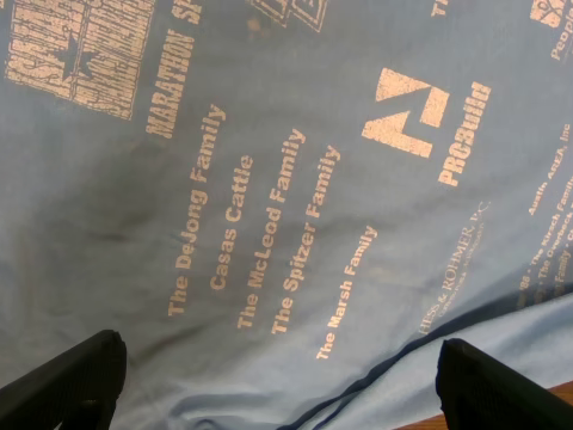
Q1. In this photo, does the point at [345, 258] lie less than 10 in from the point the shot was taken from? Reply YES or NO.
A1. YES

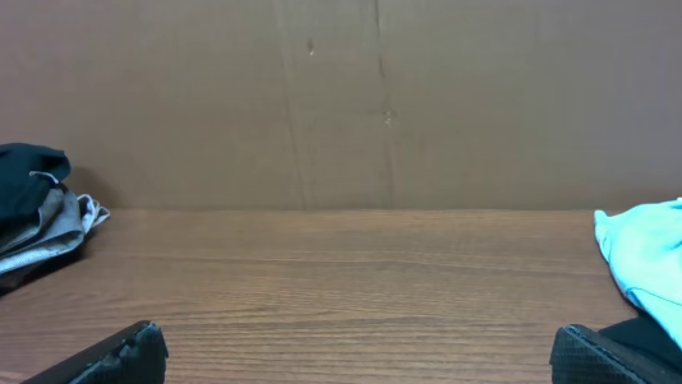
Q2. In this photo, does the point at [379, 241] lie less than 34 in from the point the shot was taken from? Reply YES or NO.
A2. YES

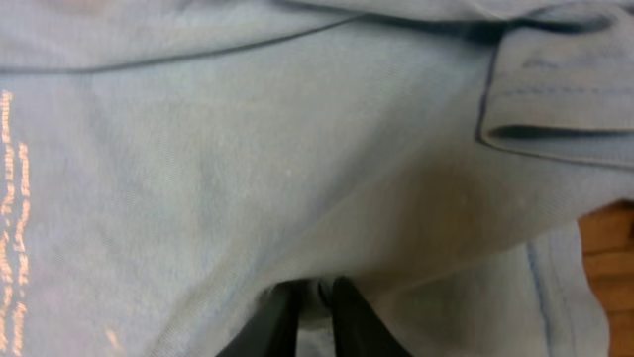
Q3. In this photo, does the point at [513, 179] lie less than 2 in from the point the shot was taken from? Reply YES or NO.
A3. NO

